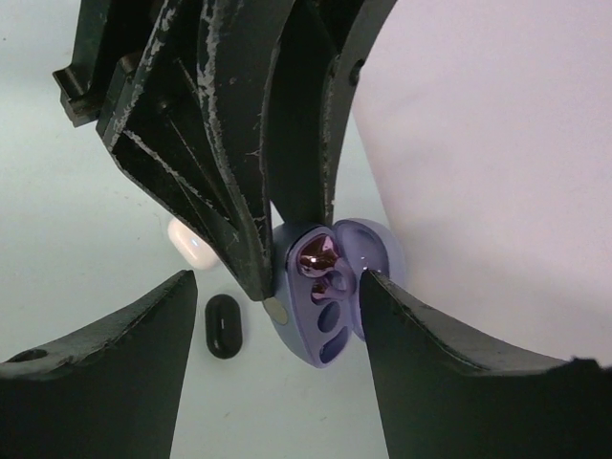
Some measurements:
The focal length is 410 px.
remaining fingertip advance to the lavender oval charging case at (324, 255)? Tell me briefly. Around 6 millimetres forward.
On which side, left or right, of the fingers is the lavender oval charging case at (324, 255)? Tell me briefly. It's right for the lavender oval charging case at (324, 255).
